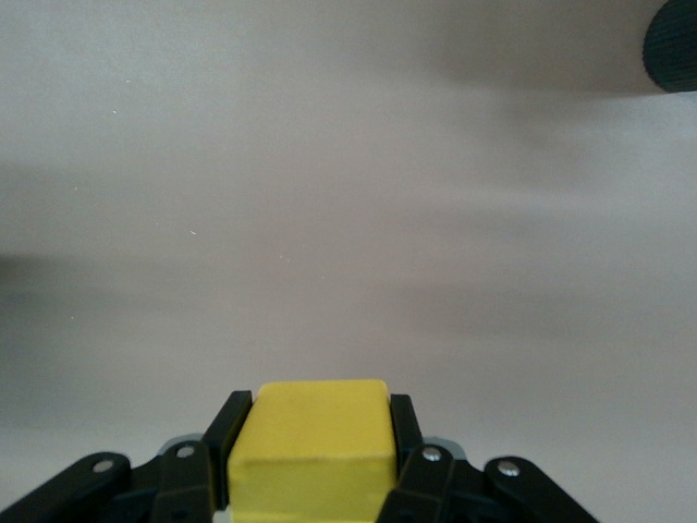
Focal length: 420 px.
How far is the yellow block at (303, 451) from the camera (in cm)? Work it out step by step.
Physical size ~ 4.8 cm
Opposite edges: (231, 451), (395, 451)
Size in pixels = 395 - 231 = 164 px
Distance from the camera = focal length * physical size / size in pixels = 420 * 4.8 / 164 = 12.3 cm
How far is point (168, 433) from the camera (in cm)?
55.1
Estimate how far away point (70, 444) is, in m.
0.553
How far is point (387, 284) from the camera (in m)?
0.495
